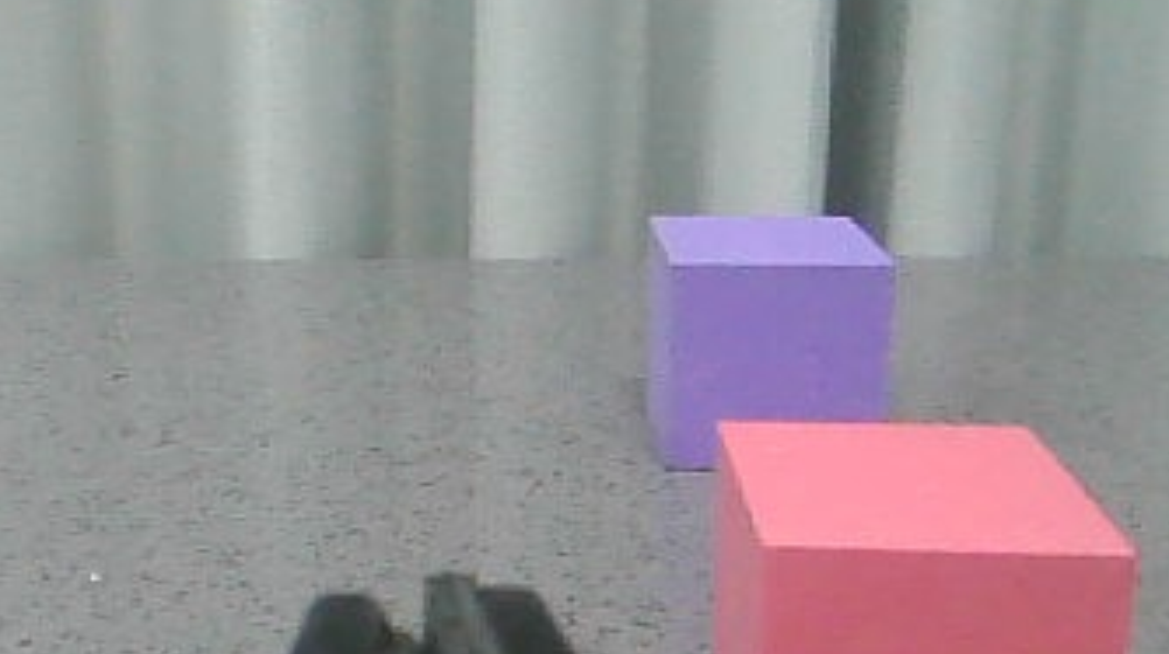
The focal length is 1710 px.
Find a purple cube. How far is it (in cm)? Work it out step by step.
Position in the image: (768, 306)
Opposite edges: (649, 342), (887, 342)
Size in the image = 887 − 649 = 238 px
Real size ≈ 6.4 cm
Depth = focal length × real size / size in the image = 1710 × 6.4 / 238 = 46.0 cm
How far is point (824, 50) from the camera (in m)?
0.70
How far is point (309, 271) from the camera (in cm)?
69.9
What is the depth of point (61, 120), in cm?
72.5
